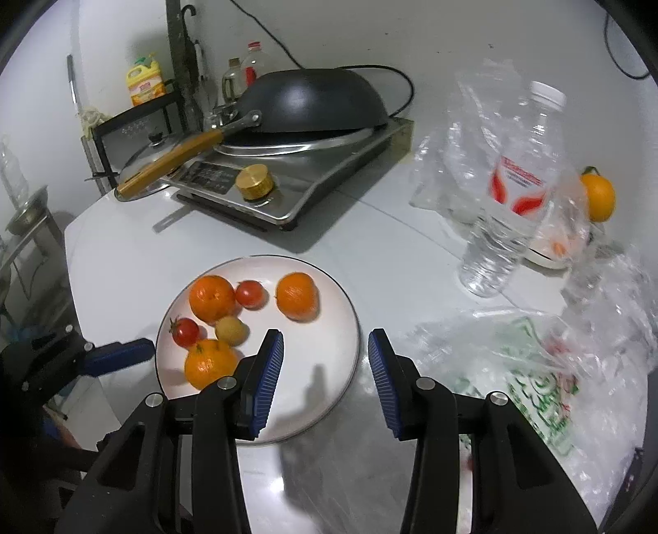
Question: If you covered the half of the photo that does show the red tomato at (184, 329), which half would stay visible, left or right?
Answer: right

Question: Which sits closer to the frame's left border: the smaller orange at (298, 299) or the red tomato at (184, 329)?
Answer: the red tomato

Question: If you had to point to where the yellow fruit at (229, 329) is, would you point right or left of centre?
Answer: left

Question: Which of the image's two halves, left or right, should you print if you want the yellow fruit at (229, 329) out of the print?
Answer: right

